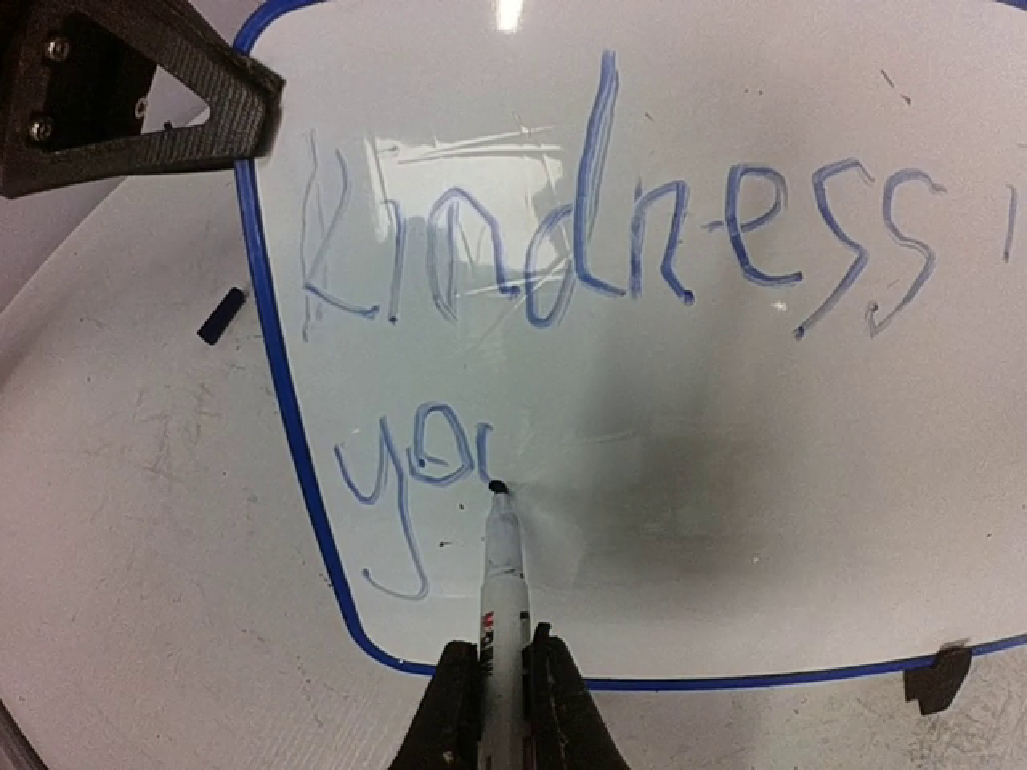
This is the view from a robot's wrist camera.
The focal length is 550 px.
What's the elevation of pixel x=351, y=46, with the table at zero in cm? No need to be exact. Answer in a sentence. Measured up from the table, pixel x=351, y=46 is at 18 cm.
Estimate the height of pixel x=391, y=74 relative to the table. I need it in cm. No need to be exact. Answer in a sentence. Relative to the table, the height of pixel x=391, y=74 is 17 cm.
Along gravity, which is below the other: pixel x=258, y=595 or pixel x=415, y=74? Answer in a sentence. The one that's lower is pixel x=258, y=595.
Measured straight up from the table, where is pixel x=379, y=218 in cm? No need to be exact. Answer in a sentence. Measured up from the table, pixel x=379, y=218 is at 15 cm.
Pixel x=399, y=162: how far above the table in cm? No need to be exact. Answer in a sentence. Pixel x=399, y=162 is 16 cm above the table.
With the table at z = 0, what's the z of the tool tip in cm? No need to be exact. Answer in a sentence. The tool tip's height over the table is 11 cm.
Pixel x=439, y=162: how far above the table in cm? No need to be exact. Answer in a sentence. Pixel x=439, y=162 is 16 cm above the table.
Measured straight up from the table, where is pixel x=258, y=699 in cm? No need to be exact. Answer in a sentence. Measured up from the table, pixel x=258, y=699 is at 0 cm.
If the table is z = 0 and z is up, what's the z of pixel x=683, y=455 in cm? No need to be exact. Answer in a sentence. Relative to the table, the height of pixel x=683, y=455 is 10 cm.
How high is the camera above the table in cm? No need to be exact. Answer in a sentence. The lens's height over the table is 22 cm.
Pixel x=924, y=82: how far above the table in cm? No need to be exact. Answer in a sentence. Measured up from the table, pixel x=924, y=82 is at 17 cm.
